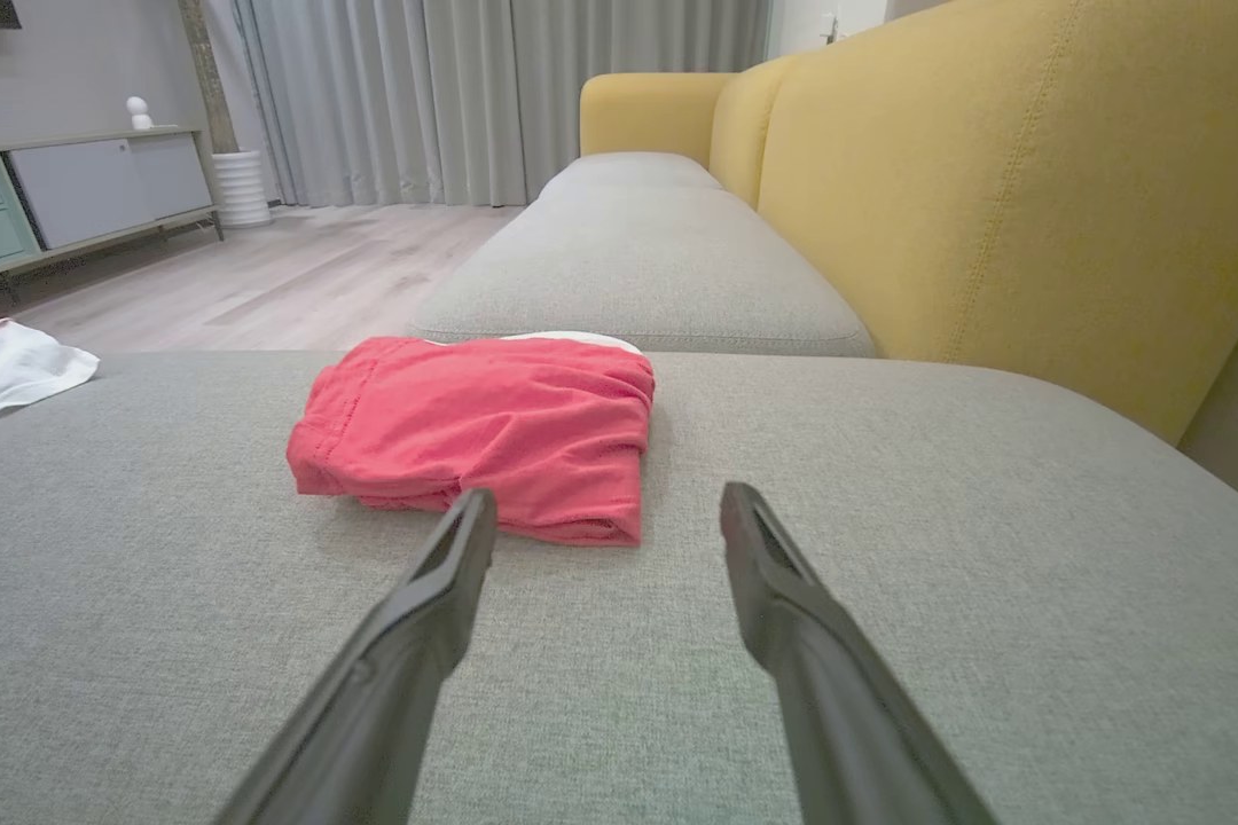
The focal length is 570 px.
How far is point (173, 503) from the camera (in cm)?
26.6
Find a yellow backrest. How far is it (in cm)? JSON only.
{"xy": [1044, 158], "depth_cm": 46.7}
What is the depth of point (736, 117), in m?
1.825
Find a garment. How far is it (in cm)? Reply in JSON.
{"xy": [510, 416], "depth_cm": 24.4}
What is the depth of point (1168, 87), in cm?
42.1
